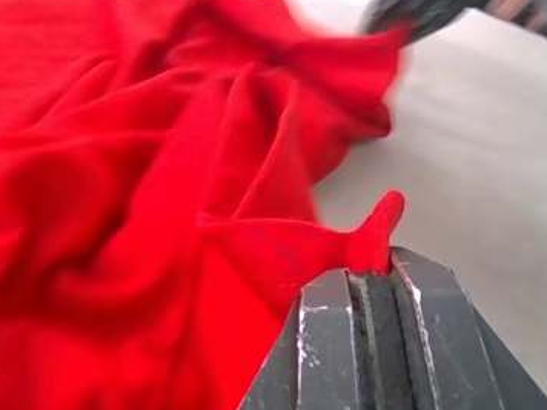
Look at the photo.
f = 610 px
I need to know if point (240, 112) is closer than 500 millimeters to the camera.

yes

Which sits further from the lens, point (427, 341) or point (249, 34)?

When point (249, 34) and point (427, 341) are compared by camera distance, the farther is point (249, 34).

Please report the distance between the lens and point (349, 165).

Along the camera's viewing axis, point (349, 165) is 292 millimeters out.

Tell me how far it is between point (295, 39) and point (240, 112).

The distance from point (295, 39) to point (240, 112) is 84 millimeters.

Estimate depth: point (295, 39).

The distance from the camera to point (295, 39) is 290 millimeters.

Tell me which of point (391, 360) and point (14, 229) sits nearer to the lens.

Of point (391, 360) and point (14, 229), the lower depth value goes to point (391, 360).

